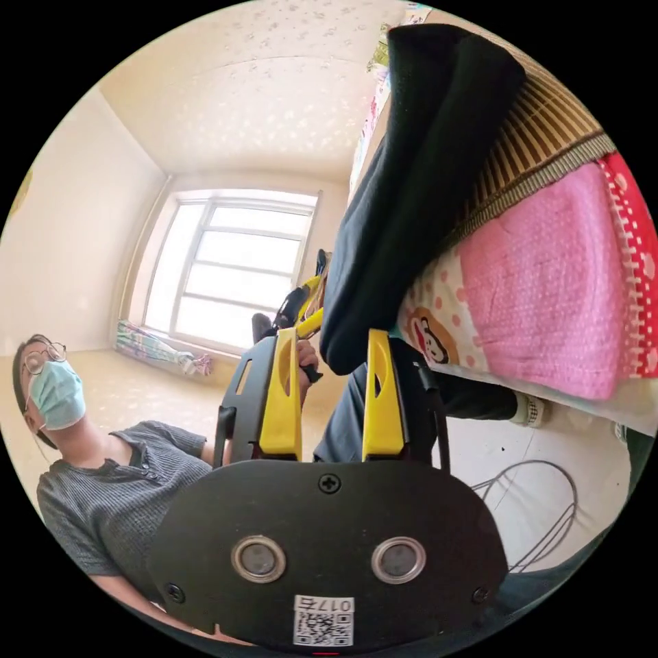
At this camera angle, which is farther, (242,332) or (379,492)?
(242,332)

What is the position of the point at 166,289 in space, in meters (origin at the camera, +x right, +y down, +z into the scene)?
(-1.842, -0.540, 1.672)

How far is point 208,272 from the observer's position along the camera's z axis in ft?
5.761

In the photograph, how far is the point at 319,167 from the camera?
1.472 metres

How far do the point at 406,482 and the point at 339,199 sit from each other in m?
2.116

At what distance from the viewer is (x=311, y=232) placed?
1.645m

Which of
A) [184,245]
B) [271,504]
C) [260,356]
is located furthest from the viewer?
[184,245]

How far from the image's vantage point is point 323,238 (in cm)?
164.6

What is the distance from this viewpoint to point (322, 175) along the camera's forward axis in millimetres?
1582

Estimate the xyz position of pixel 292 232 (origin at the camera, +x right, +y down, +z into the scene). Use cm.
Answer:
(-39.0, -109.8, 182.4)

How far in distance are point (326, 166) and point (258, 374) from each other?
7.129 ft

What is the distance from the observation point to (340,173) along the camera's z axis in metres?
1.494

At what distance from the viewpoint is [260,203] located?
1.750 metres

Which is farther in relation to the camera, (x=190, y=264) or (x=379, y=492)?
(x=190, y=264)

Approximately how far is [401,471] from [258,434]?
0.050 meters

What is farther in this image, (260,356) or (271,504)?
(260,356)

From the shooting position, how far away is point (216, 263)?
1756 mm

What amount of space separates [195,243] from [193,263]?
227 mm

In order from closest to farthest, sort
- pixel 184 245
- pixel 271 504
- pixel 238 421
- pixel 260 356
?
pixel 271 504 → pixel 238 421 → pixel 260 356 → pixel 184 245

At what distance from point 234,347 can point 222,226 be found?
1.366 m

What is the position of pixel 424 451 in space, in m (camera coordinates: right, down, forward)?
(0.034, 0.040, 0.056)

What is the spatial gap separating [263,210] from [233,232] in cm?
41.7

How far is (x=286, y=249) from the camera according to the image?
5.974 feet
